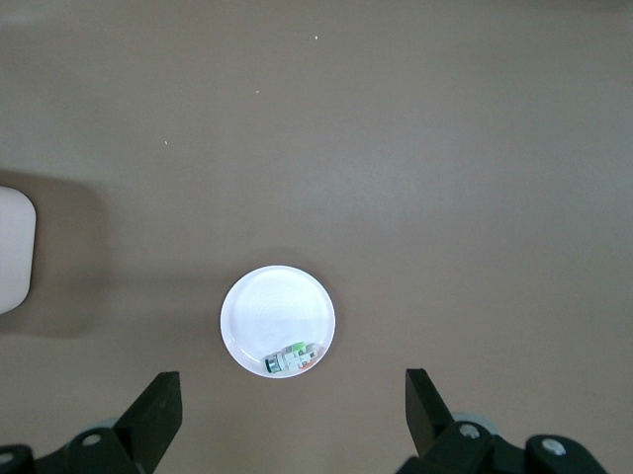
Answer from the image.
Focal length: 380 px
> Depth of pixel column 504, row 175 from the viewer in centimeters?
63.3
> Tell me which of pixel column 547, row 453 and pixel column 525, row 98 sits nearer to the lens.
pixel column 547, row 453
> From the camera, how far is pixel column 256, row 176 in centimeters?
61.9
> i need the depth for pixel column 417, row 114
Use centimeters.
62.2
> Let me know the depth of pixel column 362, row 190. Use centimeters.
62.6
> Report the depth value at pixel column 454, row 279. Use centimeters.
63.9
